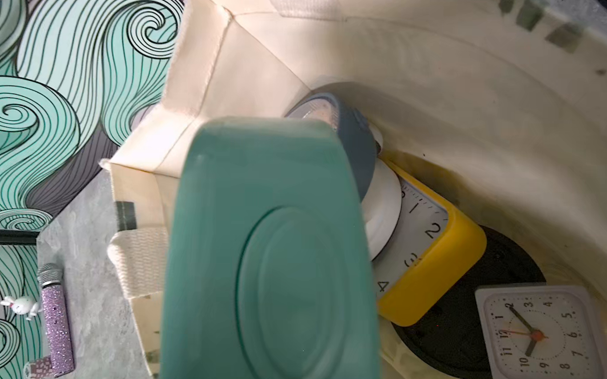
Input: Depth of the yellow clock near (432,250) from the viewer?
A. 17.7 in
B. 8.7 in
Output: B. 8.7 in
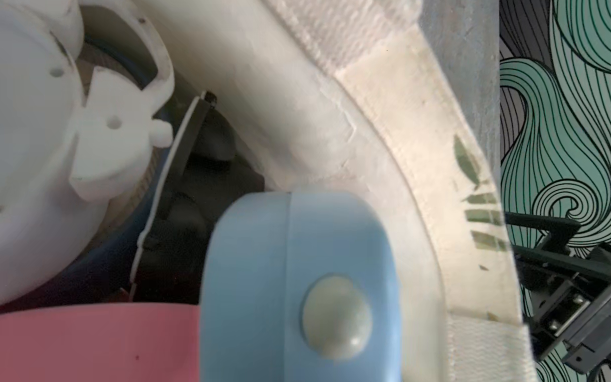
Input: Depth of the light blue alarm clock near (300,335) from the viewer?
A. 0.8 in
B. 2.7 in
C. 1.4 in
D. 5.0 in
Output: B. 2.7 in
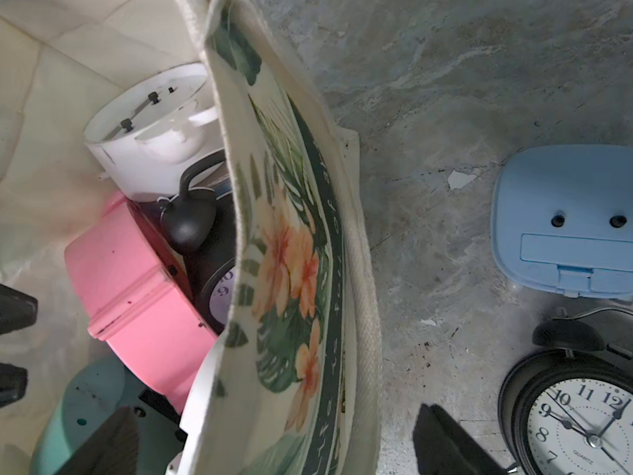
Input: Depth of the black twin-bell clock near (596,441) from the viewer?
A. 5.8 in
B. 9.8 in
Output: B. 9.8 in
